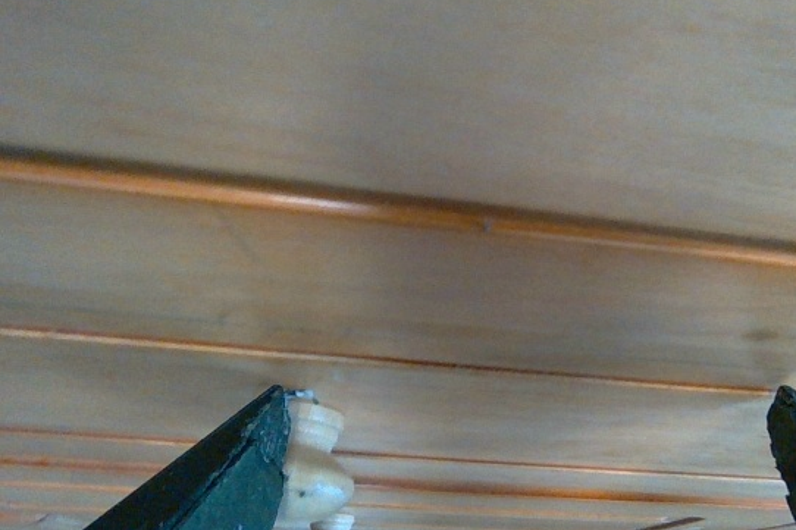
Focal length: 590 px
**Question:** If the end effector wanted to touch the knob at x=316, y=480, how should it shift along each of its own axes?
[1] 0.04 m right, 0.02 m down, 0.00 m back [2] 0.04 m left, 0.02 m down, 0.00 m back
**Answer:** [2] 0.04 m left, 0.02 m down, 0.00 m back

